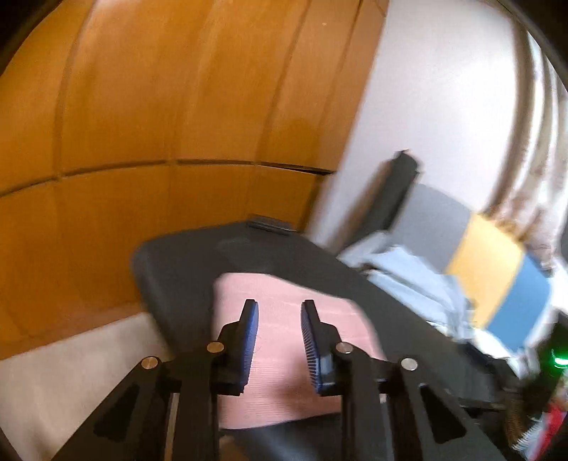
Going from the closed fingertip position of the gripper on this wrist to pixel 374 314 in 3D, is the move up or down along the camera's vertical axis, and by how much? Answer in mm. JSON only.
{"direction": "down", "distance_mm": 128}

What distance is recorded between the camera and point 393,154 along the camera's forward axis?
3.723 ft

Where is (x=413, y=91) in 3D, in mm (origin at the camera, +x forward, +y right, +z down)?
(887, 823, -951)

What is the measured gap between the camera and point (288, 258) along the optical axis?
0.61m

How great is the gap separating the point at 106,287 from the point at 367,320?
0.87m

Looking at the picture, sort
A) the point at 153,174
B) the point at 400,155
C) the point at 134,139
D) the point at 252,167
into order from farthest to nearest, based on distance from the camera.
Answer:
1. the point at 400,155
2. the point at 252,167
3. the point at 153,174
4. the point at 134,139

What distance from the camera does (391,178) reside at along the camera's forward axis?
106.6 centimetres

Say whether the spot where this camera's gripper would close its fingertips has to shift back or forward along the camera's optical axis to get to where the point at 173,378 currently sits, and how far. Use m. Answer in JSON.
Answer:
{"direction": "back", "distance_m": 0.068}

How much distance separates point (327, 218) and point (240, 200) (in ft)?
2.90

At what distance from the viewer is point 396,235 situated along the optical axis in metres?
1.03

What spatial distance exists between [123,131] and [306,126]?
798 mm

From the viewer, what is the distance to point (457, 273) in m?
0.81

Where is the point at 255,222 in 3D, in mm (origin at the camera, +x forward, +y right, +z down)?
(713, -80, -81)

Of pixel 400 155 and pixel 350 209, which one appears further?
pixel 350 209

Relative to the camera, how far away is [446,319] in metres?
0.64

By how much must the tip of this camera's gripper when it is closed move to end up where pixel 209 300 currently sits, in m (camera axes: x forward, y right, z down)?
(0.285, -0.141, 0.073)

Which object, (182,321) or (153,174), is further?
(153,174)

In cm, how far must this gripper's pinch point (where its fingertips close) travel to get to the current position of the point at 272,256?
46.8

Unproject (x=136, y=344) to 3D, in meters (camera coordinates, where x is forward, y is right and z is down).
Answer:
(0.798, -0.680, 0.463)

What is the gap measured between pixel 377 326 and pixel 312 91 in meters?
0.98

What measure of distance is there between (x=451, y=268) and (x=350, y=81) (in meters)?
1.16

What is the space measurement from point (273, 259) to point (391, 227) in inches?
30.81

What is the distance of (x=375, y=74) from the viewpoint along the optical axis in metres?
1.00

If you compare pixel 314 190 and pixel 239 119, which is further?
pixel 314 190

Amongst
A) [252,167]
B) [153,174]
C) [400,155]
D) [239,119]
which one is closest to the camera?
[153,174]

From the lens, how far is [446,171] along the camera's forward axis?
3.067 ft

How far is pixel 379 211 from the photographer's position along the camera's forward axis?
3.668ft
